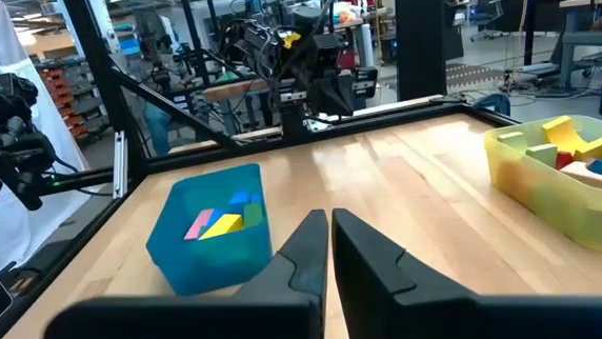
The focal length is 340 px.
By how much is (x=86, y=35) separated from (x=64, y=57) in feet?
13.52

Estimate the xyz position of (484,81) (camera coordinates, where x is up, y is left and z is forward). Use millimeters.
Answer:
(1022, -2132, 3982)

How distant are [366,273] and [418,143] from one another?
1.992ft

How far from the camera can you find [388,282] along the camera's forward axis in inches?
2.45

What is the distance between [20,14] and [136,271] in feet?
15.71

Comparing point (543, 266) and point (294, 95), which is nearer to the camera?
point (543, 266)

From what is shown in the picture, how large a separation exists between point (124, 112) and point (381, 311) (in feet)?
2.48

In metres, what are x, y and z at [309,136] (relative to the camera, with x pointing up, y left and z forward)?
(0.072, -0.019, 0.746)

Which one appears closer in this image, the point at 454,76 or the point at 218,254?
the point at 218,254

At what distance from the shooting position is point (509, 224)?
372mm

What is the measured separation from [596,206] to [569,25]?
4.19m

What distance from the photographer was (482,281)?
11.95 inches

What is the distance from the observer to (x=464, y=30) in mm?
4625

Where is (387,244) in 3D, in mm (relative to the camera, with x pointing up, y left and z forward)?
(-17, -20, 79)

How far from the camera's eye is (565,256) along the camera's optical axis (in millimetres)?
315

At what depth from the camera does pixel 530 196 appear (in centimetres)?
37.6

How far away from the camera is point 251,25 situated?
725 millimetres

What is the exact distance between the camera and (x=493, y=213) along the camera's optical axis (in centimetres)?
39.6

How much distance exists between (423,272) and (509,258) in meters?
0.32

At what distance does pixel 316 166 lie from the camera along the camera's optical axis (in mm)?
618

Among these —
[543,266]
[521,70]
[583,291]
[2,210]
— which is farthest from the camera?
[521,70]

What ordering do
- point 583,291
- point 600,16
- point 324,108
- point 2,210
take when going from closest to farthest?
point 583,291 < point 324,108 < point 2,210 < point 600,16

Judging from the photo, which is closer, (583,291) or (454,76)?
(583,291)
